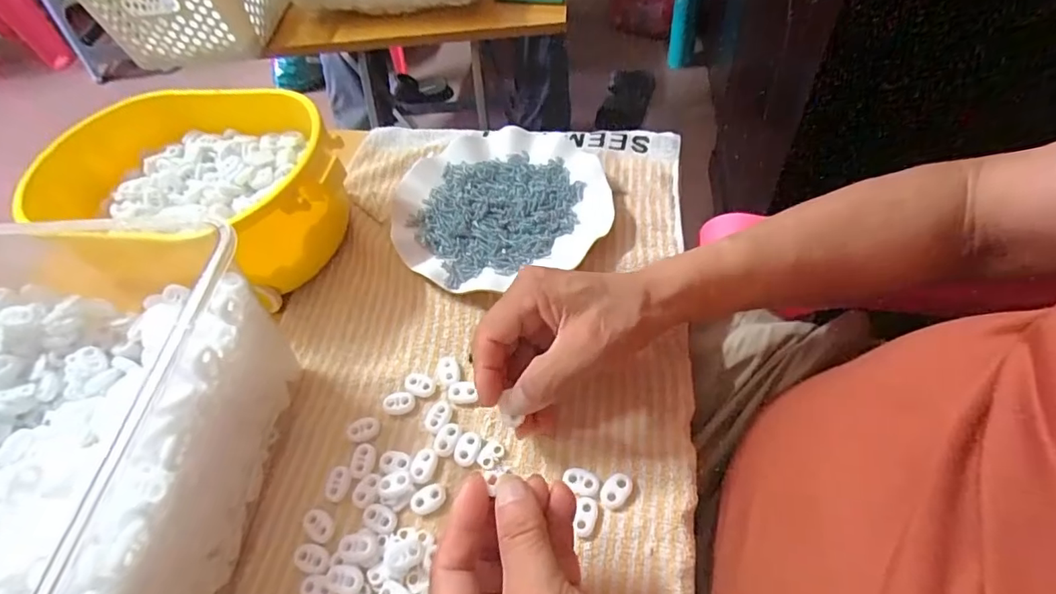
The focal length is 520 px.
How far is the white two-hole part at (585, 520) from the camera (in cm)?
31.0
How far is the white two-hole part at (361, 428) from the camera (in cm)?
35.8
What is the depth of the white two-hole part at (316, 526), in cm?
32.5
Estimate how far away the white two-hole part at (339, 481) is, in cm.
34.0
